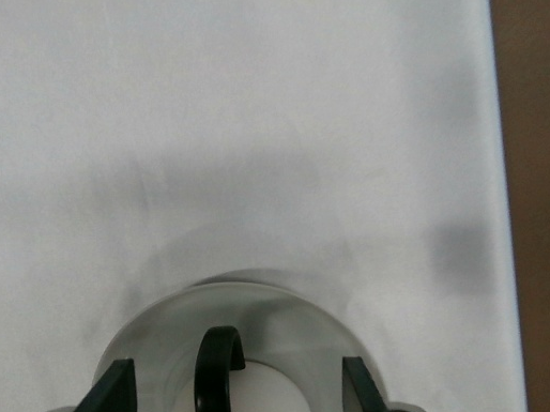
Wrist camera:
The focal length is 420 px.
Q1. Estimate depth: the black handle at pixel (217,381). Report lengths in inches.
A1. Depth: 7.0 inches.

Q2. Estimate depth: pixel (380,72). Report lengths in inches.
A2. Depth: 8.8 inches.

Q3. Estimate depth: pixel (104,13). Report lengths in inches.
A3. Depth: 8.8 inches.

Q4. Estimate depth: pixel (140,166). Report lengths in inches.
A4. Depth: 9.2 inches.

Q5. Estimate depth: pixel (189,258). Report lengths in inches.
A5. Depth: 9.5 inches.

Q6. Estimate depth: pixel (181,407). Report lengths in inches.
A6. Depth: 8.2 inches.

